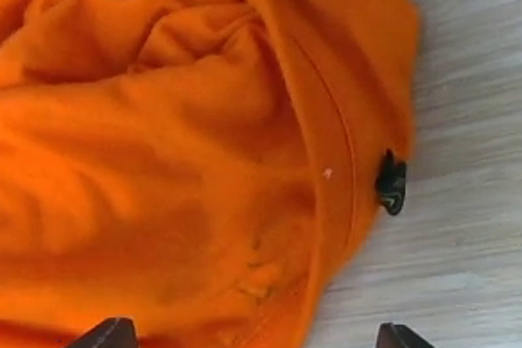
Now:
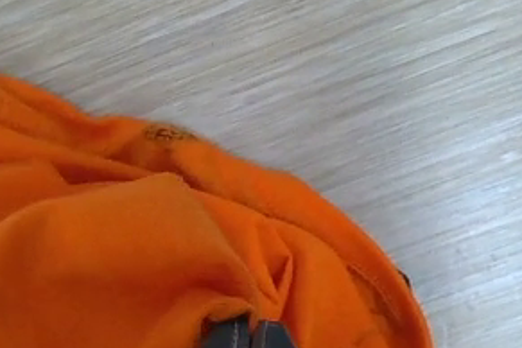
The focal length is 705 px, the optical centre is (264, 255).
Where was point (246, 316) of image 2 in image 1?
moved
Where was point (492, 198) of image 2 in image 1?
out of view
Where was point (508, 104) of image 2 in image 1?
out of view
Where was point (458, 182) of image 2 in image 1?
out of view
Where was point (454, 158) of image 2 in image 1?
out of view
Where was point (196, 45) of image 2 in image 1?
out of view
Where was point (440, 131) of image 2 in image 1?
out of view
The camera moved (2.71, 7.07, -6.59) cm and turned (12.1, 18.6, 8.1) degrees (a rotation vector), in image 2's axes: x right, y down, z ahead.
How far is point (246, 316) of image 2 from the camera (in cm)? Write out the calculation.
Same point in image 1: it moved, so can't triangulate
Depth ≈ 15.2 cm
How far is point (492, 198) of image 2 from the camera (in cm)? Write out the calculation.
Same point in image 1: out of view, so can't triangulate
Depth ≈ 25.9 cm
